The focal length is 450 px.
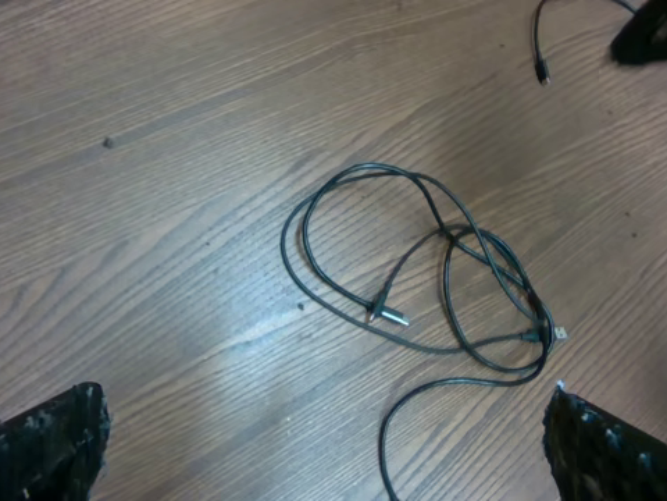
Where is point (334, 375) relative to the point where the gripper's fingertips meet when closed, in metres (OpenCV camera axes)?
(0.002, 0.078, 0.310)

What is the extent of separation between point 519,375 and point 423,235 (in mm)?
168

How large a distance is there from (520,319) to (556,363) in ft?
0.19

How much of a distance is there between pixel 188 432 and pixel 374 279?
210 millimetres

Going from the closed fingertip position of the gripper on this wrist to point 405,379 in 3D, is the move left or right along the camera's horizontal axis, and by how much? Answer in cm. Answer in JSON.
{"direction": "right", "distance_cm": 6.8}

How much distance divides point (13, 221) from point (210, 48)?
0.797ft

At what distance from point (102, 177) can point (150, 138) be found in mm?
56

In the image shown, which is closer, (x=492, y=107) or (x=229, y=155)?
(x=229, y=155)

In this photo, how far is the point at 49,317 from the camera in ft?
1.19

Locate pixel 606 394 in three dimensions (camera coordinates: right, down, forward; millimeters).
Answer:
(284, 150, 466)

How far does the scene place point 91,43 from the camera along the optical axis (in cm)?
42.4

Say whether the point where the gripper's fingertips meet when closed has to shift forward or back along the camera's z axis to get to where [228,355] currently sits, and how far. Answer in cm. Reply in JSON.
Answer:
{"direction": "forward", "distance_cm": 29.3}

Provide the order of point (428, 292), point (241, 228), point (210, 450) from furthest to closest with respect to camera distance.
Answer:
point (428, 292) > point (241, 228) > point (210, 450)

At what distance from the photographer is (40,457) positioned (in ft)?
0.24

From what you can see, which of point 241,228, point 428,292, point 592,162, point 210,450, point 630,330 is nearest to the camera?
point 210,450

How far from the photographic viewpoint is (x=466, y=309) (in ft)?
1.48

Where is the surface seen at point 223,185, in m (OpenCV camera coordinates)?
(-0.103, -0.060, 0.422)

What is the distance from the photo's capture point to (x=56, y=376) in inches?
13.94

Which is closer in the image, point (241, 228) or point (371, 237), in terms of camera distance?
point (241, 228)

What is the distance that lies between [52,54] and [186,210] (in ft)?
0.63

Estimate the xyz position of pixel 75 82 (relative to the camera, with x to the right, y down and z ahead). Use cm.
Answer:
(-23.7, -15.4, 41.2)

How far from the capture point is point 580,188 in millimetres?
520

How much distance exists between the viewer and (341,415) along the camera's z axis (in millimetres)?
398

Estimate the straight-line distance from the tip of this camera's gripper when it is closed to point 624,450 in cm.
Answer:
5.3

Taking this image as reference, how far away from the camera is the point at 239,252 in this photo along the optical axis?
1.348 ft

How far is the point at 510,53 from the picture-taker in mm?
544

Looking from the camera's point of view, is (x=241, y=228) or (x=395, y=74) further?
(x=395, y=74)
